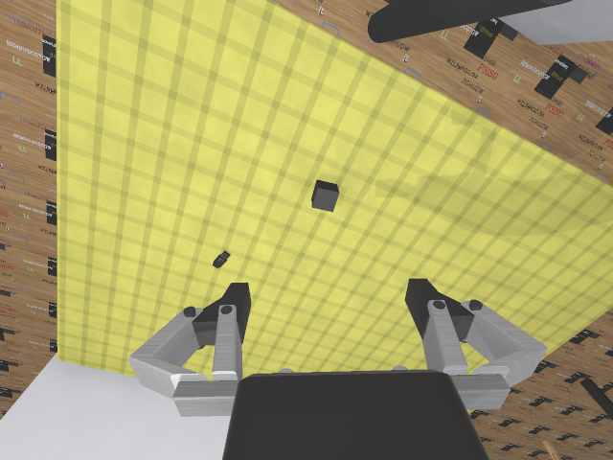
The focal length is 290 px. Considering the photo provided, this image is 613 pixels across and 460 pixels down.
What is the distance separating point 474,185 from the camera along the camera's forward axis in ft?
1.386

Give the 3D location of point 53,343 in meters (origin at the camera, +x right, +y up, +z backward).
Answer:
(-1.520, -0.681, -1.712)

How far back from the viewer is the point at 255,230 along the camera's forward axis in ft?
1.493

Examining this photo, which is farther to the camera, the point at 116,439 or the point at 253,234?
the point at 116,439

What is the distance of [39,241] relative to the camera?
1.344 m

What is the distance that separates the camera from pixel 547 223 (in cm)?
45.8

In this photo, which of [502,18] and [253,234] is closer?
[253,234]

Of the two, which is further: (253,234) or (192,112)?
(253,234)

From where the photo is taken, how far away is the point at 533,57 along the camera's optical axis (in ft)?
3.277

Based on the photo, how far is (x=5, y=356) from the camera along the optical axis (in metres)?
1.767

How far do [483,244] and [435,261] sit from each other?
3.15 inches

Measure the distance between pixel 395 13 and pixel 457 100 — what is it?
529 millimetres

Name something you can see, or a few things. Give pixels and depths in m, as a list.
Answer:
- plug (221,260): 0.472 m
- block (325,195): 0.393 m

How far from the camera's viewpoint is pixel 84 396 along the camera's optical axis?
58.0 centimetres

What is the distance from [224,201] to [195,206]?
4.5cm

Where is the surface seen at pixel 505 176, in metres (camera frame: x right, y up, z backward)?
(0.290, 0.078, -0.416)

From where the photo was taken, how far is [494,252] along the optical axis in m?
0.486

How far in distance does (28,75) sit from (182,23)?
112.2cm
